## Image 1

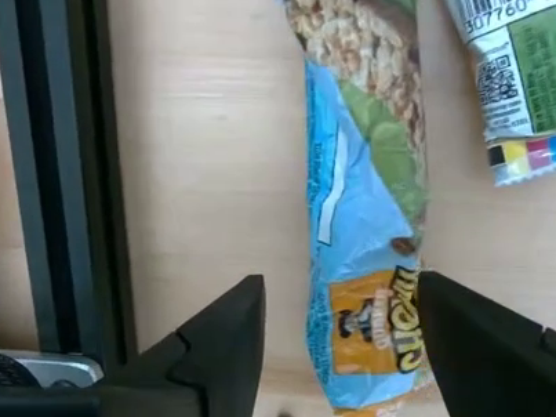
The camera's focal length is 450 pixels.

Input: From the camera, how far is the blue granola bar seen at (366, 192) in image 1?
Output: Around 4.1 in.
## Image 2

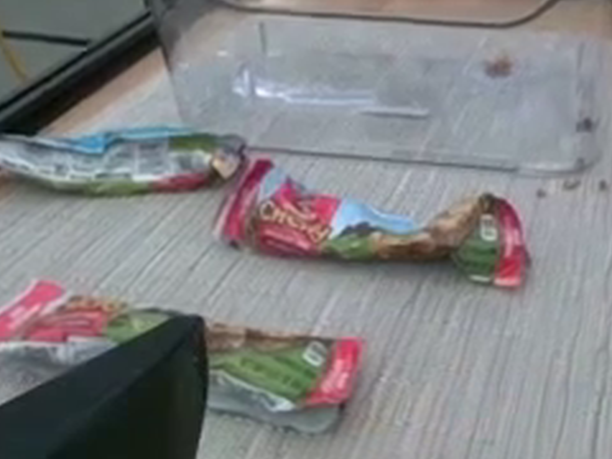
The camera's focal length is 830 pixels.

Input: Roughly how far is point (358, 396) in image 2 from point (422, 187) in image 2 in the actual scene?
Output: ~5.9 in
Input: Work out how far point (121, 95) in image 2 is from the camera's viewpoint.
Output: About 21.0 in.
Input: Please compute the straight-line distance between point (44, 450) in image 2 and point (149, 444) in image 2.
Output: 0.8 in or so.
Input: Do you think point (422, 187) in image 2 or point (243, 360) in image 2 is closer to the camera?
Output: Point (243, 360) in image 2 is closest.
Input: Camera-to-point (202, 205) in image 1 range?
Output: It's 5.5 in away.
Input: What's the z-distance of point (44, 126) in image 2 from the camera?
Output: It's 19.6 in away.
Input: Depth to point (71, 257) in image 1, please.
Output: Looks like 5.1 in.
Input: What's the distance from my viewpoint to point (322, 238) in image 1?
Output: Approximately 4.3 in.
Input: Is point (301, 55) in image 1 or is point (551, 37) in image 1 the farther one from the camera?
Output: Point (301, 55) in image 1, I'd say.
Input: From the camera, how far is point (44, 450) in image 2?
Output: It's roughly 2.9 in from the lens.
